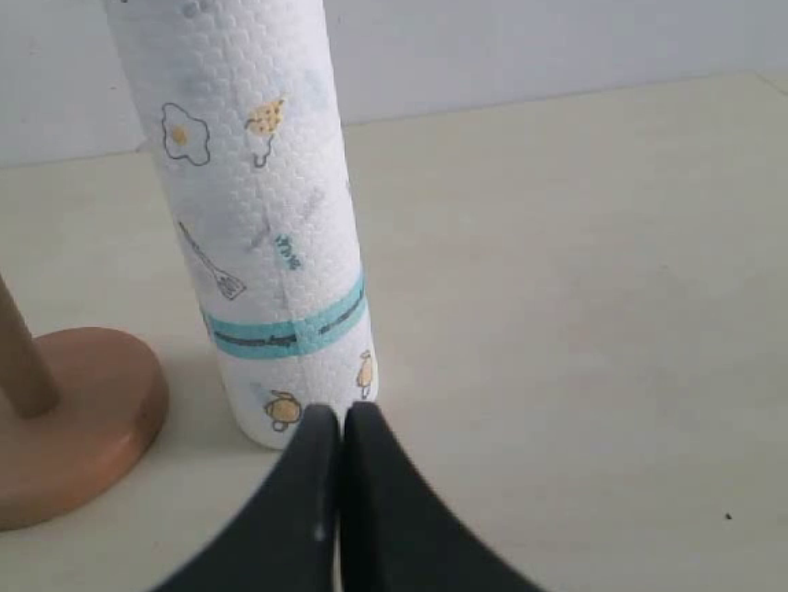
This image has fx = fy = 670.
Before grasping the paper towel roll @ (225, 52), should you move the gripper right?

no

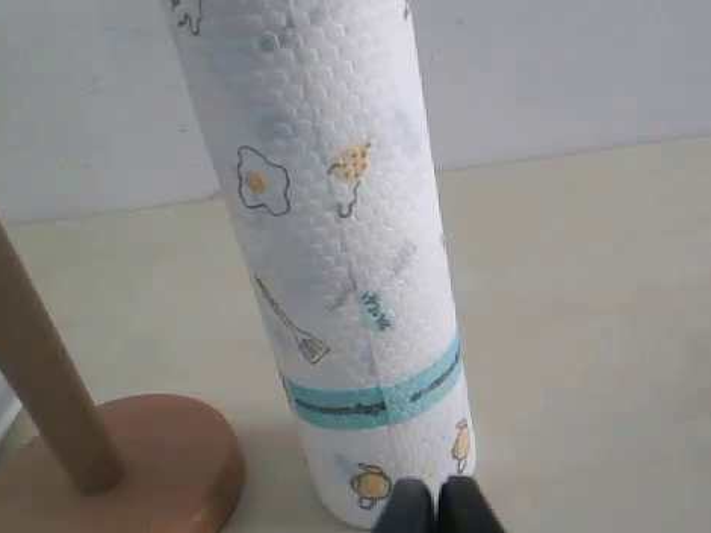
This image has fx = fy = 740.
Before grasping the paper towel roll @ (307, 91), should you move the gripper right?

no

